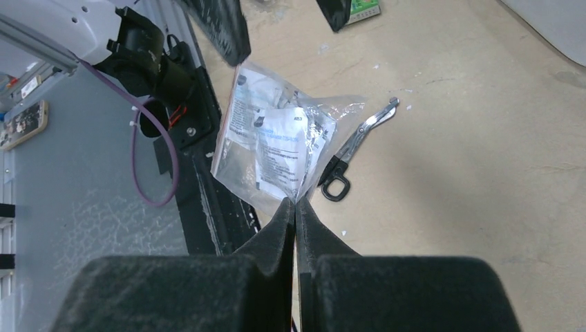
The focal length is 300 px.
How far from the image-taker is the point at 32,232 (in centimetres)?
58.0

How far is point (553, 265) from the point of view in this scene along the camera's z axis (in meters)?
0.266

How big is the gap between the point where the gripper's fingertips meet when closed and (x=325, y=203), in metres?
0.219

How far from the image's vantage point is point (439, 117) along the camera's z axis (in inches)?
13.21

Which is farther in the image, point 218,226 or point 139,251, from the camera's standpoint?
point 139,251

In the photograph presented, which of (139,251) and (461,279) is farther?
(139,251)

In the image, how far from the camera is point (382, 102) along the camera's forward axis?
0.367 m

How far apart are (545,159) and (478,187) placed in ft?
0.212

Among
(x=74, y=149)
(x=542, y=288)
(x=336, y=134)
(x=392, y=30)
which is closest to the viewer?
(x=336, y=134)

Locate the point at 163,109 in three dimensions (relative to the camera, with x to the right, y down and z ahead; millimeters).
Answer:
(-231, -105, 510)

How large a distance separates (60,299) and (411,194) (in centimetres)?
58.6

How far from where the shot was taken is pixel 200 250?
0.410 m

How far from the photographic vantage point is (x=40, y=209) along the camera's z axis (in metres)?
0.587

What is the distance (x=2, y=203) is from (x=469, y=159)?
2.809 feet

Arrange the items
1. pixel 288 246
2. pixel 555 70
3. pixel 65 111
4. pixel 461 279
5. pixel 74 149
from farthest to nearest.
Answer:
pixel 65 111, pixel 74 149, pixel 555 70, pixel 288 246, pixel 461 279

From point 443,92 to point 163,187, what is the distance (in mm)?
414

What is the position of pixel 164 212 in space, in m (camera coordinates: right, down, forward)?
(-0.204, 0.063, 0.454)

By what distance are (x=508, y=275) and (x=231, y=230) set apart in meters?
0.313

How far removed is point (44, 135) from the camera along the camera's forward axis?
2.116ft

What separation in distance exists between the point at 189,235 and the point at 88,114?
377mm

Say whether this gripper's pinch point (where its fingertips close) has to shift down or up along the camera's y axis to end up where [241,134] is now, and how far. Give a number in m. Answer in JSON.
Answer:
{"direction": "up", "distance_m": 0.037}

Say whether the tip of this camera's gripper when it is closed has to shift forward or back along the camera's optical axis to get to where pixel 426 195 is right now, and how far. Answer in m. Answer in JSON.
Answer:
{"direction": "forward", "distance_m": 0.172}

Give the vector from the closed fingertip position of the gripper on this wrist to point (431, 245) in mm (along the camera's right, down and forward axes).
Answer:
(139, 61, 159)

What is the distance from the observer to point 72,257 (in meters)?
0.515

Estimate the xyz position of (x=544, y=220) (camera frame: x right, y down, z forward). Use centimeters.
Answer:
(22.9, 4.7, 27.6)

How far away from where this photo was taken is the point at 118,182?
0.512 meters

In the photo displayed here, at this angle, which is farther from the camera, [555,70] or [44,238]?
[44,238]
